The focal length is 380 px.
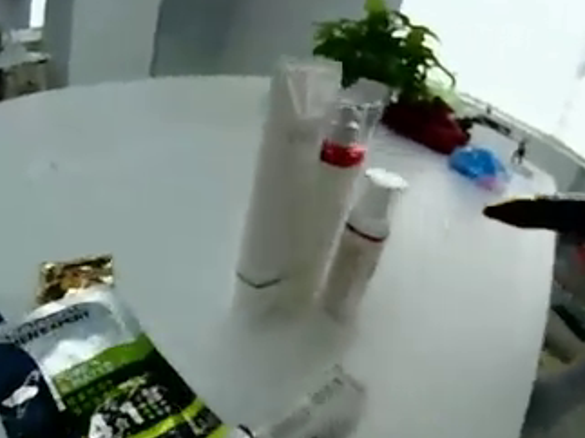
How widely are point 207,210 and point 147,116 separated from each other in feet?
1.31

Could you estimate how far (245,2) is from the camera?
2.67 m

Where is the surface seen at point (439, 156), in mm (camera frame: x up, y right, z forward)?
(176, 379, 946)

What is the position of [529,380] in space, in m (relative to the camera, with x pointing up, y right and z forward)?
(-0.136, 0.226, 0.285)

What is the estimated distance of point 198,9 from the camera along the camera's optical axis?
9.364ft

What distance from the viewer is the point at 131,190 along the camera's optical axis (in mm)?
417

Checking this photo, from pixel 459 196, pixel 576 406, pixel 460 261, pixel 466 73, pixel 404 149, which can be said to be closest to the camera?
pixel 576 406

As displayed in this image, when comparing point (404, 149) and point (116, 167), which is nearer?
point (116, 167)

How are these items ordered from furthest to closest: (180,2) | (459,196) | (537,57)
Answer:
(180,2) → (537,57) → (459,196)

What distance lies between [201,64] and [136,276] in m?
3.13

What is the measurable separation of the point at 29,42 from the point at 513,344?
186.15 inches

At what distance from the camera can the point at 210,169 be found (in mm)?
513

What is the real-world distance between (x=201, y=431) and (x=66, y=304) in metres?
0.14

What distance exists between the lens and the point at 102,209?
1.213 ft

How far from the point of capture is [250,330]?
268 millimetres

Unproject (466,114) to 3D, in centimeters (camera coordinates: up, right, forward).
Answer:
(45.5, 70.4, 142.5)

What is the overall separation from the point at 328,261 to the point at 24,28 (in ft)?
17.09

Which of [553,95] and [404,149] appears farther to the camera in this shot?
[553,95]

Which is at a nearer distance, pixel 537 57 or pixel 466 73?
pixel 537 57

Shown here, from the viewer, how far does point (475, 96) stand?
2.10 meters

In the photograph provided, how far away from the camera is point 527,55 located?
1819mm

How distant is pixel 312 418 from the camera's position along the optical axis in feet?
0.60

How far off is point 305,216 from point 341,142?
0.189 feet
